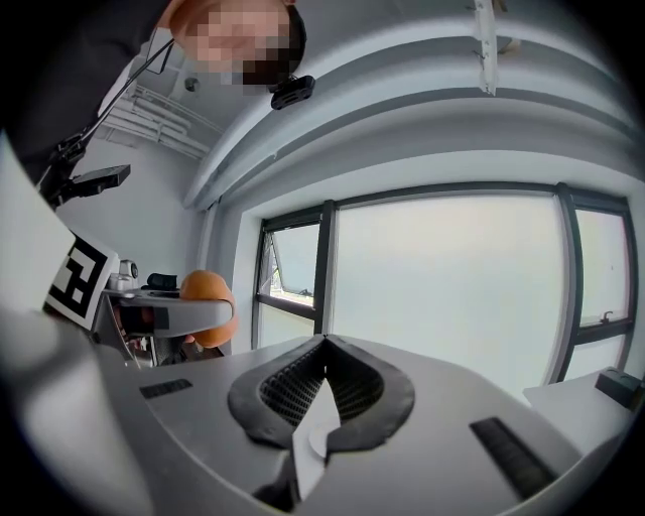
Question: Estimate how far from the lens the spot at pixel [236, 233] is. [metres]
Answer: 1.47

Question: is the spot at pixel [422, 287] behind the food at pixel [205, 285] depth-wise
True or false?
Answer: True

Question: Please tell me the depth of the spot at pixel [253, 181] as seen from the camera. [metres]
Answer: 1.27

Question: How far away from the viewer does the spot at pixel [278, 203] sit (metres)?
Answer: 1.22

